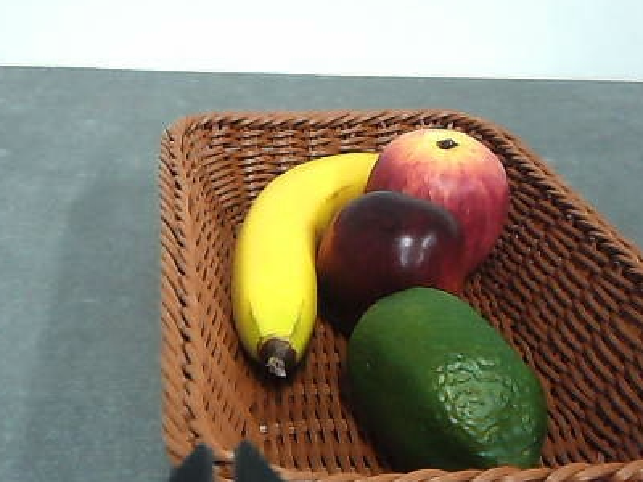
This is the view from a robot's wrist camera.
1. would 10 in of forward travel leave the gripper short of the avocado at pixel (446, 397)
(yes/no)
no
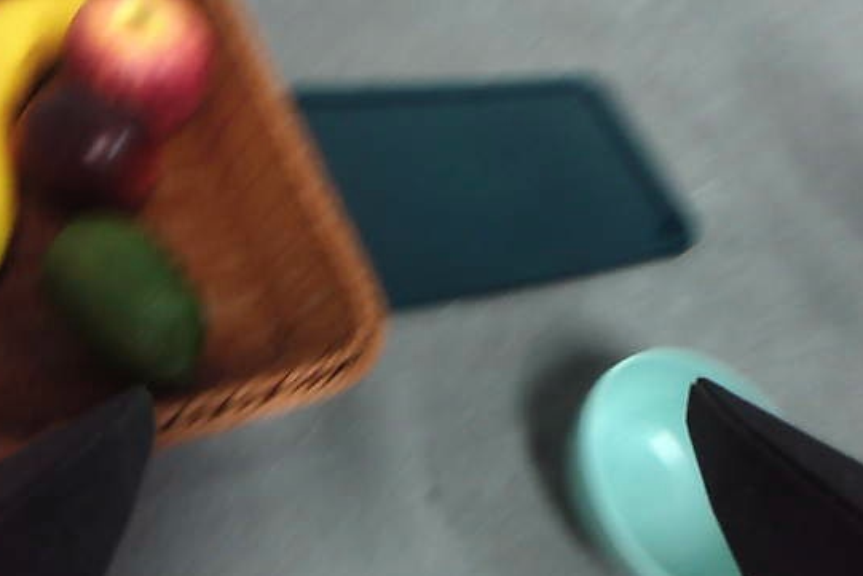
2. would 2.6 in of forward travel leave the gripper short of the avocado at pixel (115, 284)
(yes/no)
yes
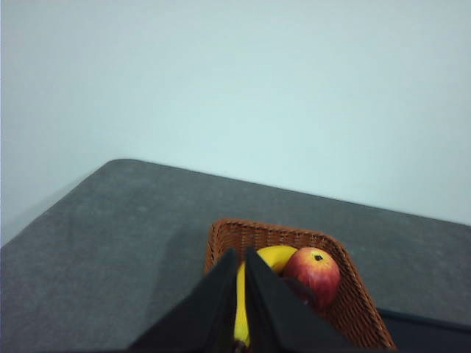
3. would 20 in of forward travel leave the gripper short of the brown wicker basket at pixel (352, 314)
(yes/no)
no
